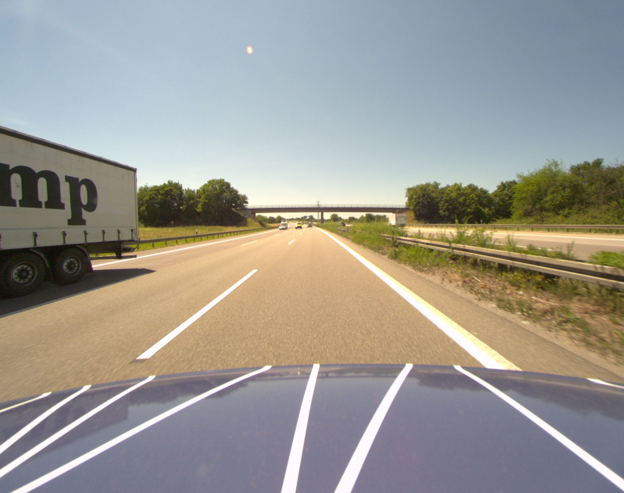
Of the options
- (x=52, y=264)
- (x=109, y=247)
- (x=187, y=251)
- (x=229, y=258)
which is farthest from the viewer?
(x=187, y=251)

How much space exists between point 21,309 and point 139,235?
17.4 ft

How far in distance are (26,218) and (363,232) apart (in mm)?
20294

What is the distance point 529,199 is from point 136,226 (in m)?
54.2

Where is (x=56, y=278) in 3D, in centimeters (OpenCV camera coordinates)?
(-703, 86, 780)

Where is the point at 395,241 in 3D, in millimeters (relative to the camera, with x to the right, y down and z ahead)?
(4501, -306, 14634)

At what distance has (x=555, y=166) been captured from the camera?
37854mm

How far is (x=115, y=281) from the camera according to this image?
9212mm

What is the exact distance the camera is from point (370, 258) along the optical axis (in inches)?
478

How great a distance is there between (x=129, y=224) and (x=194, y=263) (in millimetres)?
3056

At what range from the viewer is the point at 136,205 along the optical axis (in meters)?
11.0

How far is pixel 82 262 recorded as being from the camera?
28.3 feet

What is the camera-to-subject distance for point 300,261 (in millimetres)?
11896

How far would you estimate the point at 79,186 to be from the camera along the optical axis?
27.7 ft

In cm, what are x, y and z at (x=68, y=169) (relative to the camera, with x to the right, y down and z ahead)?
(-713, -228, 806)

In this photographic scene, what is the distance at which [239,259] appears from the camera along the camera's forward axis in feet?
45.2

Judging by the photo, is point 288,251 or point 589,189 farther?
point 589,189

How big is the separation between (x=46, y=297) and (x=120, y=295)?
2058 millimetres

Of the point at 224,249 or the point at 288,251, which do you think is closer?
the point at 288,251

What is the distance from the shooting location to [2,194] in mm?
6363

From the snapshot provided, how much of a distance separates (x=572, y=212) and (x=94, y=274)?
1891 inches

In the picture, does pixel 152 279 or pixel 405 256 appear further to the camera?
pixel 405 256

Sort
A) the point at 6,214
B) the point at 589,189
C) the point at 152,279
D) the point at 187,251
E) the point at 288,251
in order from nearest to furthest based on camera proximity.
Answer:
the point at 6,214 < the point at 152,279 < the point at 288,251 < the point at 187,251 < the point at 589,189
